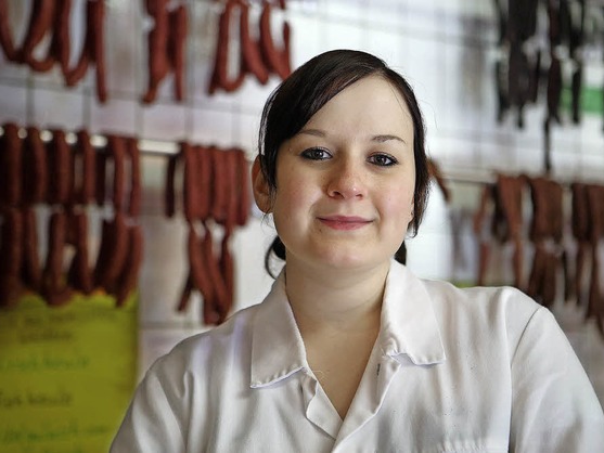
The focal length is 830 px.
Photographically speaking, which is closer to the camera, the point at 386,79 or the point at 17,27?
the point at 386,79

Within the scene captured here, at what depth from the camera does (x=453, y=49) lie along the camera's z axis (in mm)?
3569

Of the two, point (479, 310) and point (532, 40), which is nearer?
point (479, 310)

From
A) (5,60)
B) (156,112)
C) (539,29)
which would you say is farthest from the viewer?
(539,29)

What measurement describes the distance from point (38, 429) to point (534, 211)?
1.94m

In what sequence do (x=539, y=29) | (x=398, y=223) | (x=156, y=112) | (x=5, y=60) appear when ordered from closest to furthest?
(x=398, y=223)
(x=5, y=60)
(x=156, y=112)
(x=539, y=29)

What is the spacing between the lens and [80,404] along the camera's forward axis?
279 centimetres

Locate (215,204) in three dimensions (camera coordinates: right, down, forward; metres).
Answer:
(-0.27, -0.07, 2.62)

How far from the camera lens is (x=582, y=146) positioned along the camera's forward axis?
149 inches

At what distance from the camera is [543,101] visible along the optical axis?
3635 mm

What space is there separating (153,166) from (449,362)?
183 cm

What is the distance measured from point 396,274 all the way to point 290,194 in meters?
0.30

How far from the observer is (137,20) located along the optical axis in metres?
3.00

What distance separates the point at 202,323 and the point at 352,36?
1324 mm

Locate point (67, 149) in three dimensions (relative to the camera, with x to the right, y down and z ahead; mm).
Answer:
(-683, -226, 2419)

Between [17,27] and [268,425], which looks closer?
[268,425]

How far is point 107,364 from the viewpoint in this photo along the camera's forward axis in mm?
2843

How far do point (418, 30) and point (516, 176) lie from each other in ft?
2.54

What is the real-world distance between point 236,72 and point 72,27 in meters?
0.63

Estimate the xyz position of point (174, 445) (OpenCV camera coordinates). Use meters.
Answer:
(-0.22, 0.37, 1.41)

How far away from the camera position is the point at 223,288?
8.66 feet

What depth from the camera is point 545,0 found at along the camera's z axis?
131 inches

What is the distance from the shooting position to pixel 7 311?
273 cm
